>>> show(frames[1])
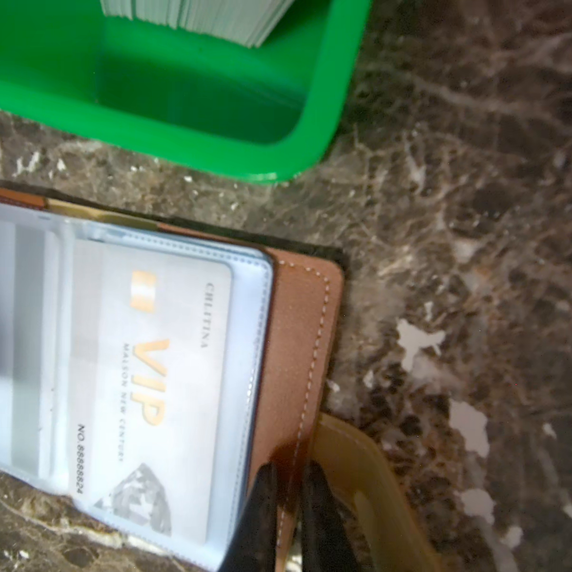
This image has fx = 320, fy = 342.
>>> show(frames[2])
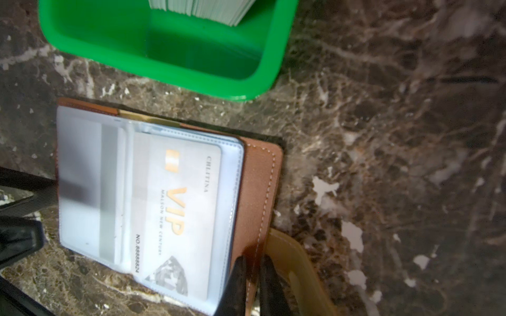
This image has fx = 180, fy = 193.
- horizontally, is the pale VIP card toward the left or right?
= left
